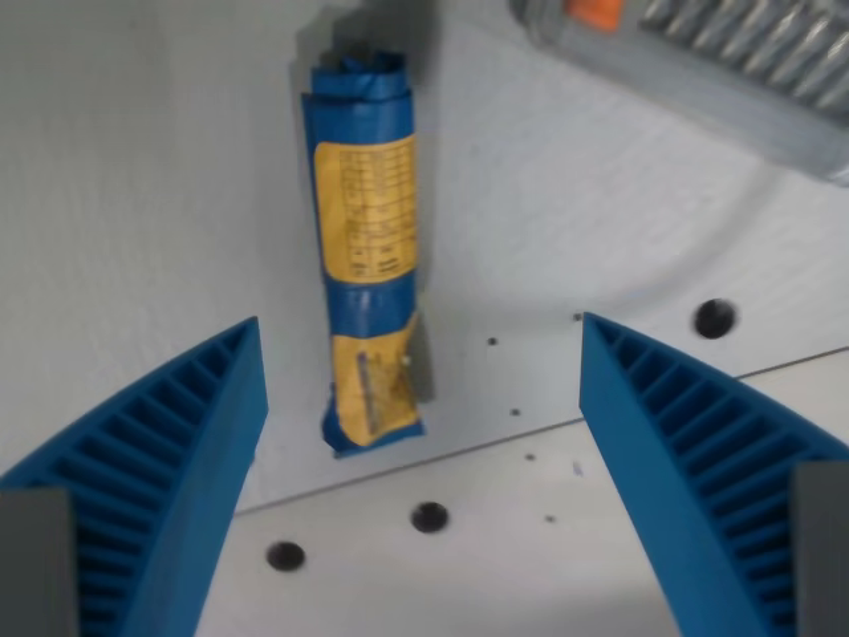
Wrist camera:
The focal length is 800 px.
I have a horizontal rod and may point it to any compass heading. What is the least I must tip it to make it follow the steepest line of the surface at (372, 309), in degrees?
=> 5 deg
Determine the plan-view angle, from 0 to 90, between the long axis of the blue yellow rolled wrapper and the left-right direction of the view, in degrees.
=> 89 deg
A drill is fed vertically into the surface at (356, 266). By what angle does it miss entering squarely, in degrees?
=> 16 deg
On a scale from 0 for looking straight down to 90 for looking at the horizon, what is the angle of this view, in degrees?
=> 27 deg
